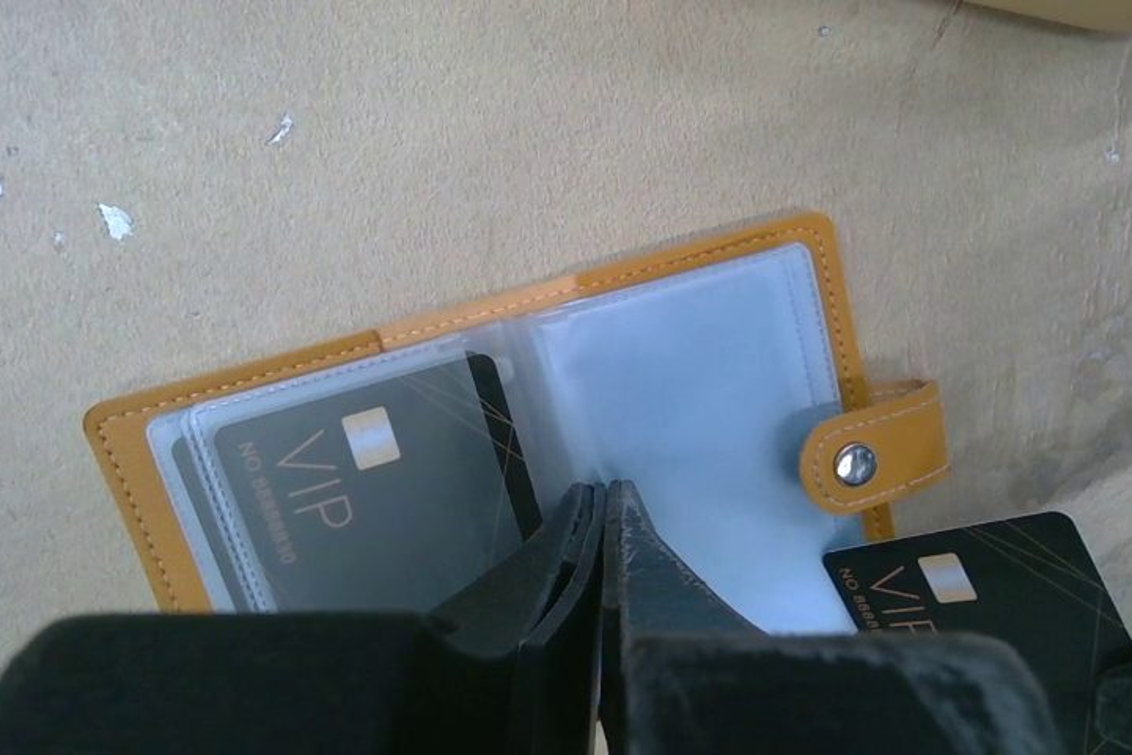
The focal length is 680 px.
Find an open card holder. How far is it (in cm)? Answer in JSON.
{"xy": [719, 315], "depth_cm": 15.1}
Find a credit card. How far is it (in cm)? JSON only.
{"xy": [970, 590], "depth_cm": 13.5}
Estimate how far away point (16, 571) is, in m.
0.138
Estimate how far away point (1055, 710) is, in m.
0.130
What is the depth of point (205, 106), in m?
0.132
